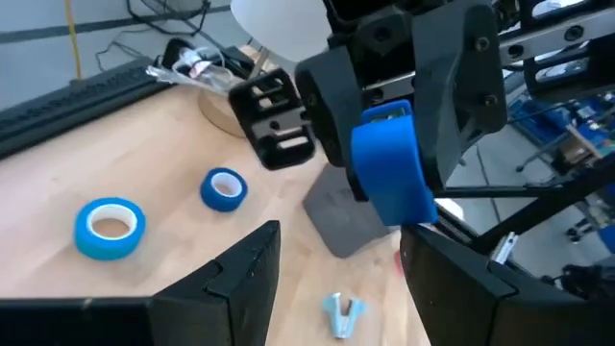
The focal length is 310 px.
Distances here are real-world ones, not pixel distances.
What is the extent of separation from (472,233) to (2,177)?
0.85m

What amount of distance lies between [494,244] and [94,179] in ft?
2.52

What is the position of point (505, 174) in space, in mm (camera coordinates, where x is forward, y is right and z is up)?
(3880, 2461, 25)

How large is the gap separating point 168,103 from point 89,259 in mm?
289

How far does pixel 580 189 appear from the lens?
0.59 m

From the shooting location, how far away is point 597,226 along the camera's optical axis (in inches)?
133.78

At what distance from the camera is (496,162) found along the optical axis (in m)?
4.01

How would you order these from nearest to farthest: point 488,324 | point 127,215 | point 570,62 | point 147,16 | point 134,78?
point 488,324, point 570,62, point 127,215, point 134,78, point 147,16

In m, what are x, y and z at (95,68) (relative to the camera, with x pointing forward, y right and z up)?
(1.677, -1.167, 0.586)

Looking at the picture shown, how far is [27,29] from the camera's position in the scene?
159.4cm

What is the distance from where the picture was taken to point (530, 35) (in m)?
0.13

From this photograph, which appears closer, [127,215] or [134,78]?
[127,215]

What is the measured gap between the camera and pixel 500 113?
0.436 feet

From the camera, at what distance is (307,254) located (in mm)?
464

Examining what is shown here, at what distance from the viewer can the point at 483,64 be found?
4.89 inches

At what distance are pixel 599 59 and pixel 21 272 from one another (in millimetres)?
422

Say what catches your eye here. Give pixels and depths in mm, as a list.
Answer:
- blue stapler [390,173]: 86 mm

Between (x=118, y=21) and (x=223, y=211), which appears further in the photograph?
(x=118, y=21)
